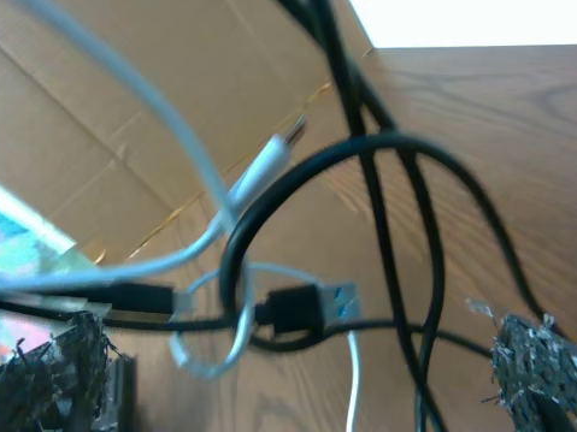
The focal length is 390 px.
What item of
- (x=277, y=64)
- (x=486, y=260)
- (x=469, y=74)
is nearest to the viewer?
(x=486, y=260)

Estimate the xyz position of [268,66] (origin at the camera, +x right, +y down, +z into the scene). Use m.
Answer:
(-0.045, -0.327, 0.852)

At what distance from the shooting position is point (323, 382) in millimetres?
367

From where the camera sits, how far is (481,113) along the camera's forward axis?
504 mm

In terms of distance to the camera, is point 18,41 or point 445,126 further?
point 18,41

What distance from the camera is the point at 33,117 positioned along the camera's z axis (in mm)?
745

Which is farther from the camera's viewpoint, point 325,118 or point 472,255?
point 325,118

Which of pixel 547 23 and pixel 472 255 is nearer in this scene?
pixel 472 255

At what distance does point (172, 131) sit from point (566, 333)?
2.409 ft

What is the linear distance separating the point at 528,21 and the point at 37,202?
3.026 ft

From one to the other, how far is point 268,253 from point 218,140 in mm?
397

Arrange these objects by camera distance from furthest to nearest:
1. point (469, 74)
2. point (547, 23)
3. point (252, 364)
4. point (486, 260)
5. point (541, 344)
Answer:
point (469, 74), point (547, 23), point (252, 364), point (486, 260), point (541, 344)

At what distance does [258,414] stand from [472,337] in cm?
21.6

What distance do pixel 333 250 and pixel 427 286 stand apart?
143 millimetres

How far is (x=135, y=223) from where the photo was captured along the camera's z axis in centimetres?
88.5

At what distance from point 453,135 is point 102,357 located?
0.505 metres

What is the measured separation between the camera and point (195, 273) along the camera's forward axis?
0.659 m

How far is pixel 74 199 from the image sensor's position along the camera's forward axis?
82.4cm

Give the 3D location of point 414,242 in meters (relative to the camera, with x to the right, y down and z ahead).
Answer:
(0.136, 0.028, 0.418)

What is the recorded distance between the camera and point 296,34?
33.29 inches

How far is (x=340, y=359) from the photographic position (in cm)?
37.3

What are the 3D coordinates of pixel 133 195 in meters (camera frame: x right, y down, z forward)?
(-0.341, -0.045, 0.860)

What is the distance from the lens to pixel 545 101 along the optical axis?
0.449 metres
